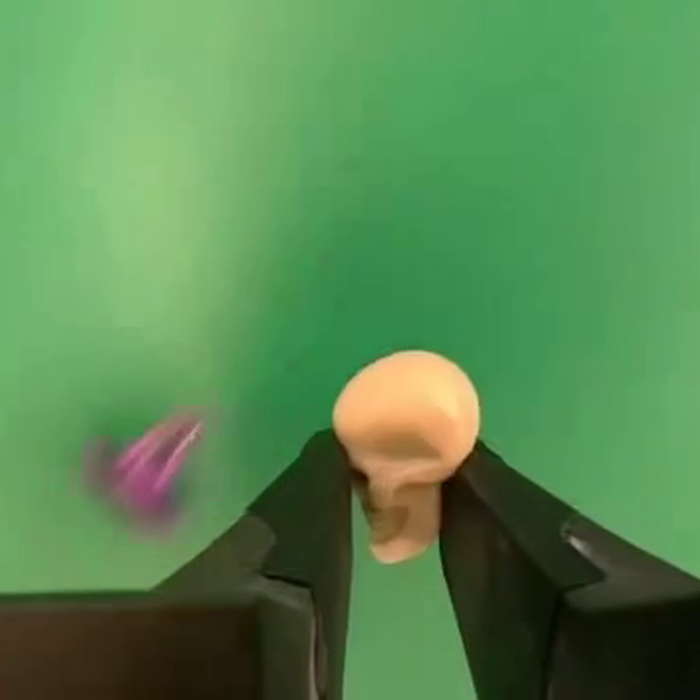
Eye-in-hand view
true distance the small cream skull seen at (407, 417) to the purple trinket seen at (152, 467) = 5.8 centimetres
